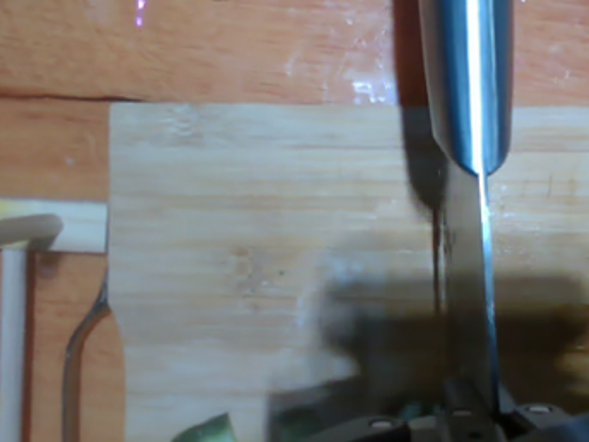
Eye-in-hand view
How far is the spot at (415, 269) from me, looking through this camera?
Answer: approx. 288 mm
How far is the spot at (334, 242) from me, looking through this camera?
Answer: approx. 292 mm
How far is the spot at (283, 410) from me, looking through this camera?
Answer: approx. 296 mm
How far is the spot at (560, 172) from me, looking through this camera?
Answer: approx. 280 mm
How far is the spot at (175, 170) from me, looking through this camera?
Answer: approx. 298 mm
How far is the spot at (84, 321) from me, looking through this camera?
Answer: approx. 318 mm
